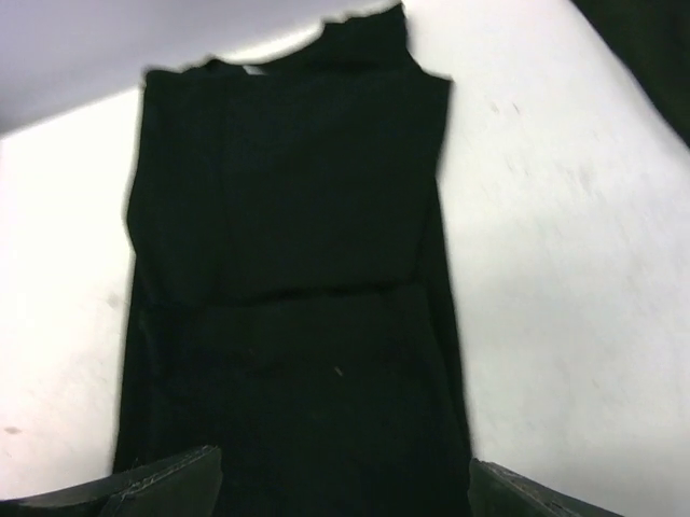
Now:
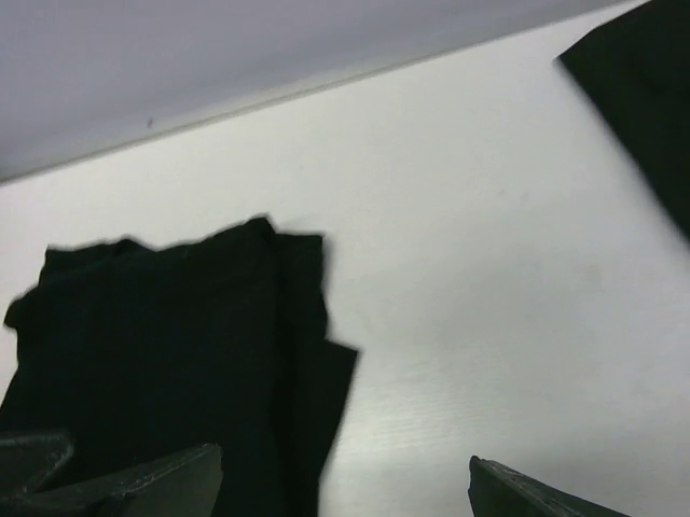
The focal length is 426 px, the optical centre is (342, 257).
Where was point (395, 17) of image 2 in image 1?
out of view
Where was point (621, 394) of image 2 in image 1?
[616, 295]
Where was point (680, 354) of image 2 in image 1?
[680, 252]
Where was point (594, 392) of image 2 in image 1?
[587, 294]
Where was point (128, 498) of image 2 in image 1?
on the gripper
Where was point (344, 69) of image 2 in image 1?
out of view
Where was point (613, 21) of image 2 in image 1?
out of view
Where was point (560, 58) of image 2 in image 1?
out of view
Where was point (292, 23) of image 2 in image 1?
out of view
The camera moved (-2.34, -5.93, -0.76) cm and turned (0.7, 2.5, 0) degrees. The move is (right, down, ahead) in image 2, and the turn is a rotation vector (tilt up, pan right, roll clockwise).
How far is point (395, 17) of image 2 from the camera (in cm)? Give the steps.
Match in image 1: out of view, so can't triangulate
Estimated depth ≈ 38.1 cm
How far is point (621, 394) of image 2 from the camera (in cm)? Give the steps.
Match in image 1: (616, 295)
Lens distortion: small
With the camera's turn undone = (616, 295) rotated by (-0.7, -2.5, 0) degrees = (591, 299)
Parallax in y = 299 - 394 = -95 px
Pixels from centre = 299 - 257 = 42 px
Depth = (focal length * move down - pixels from centre * move ahead) / parallax = (426 * (-5.93) - 42 * (-0.76)) / (-95) = (-2526.18 - (-31.92)) / (-95) = -2494.26 / (-95) = 26.3 cm
